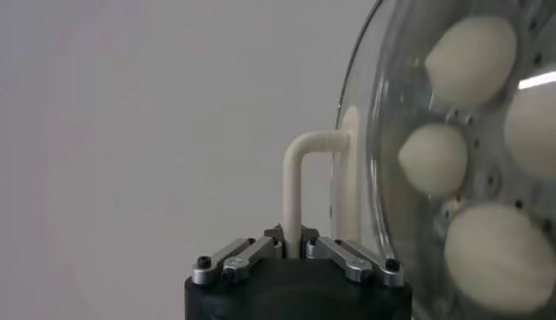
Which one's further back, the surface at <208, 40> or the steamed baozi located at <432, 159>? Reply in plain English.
The surface at <208, 40> lies farther out.
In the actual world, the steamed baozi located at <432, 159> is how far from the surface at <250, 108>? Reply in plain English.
Roughly 32.8cm in a straight line.
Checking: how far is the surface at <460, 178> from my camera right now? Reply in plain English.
Close to 29.0cm.
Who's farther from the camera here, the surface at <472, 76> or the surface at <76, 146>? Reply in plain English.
I think the surface at <76, 146>.
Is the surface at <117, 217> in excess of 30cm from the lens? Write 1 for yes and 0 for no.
1
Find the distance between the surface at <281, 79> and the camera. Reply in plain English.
Maybe 54.4cm.
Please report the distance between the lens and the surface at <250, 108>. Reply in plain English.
Its depth is about 53.0cm.
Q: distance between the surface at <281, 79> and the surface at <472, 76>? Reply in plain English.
Roughly 35.4cm.
